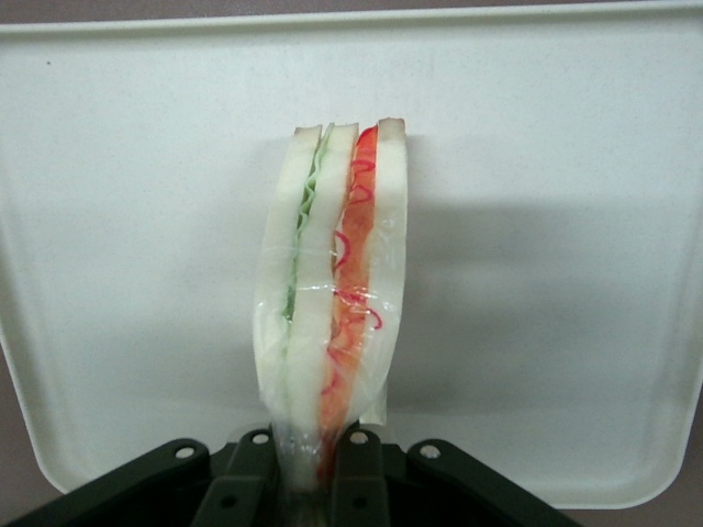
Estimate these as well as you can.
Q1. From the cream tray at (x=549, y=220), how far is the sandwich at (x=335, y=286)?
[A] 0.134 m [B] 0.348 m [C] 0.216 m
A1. [A]

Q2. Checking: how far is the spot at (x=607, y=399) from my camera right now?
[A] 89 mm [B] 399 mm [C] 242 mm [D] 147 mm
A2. [C]

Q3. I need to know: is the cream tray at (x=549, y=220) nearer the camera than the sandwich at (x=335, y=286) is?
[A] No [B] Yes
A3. [A]

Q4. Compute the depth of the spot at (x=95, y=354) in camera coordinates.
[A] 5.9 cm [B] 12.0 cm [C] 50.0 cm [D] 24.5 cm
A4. [D]

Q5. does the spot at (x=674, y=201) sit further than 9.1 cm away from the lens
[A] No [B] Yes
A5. [B]

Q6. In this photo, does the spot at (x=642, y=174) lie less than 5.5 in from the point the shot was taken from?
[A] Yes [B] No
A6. [B]

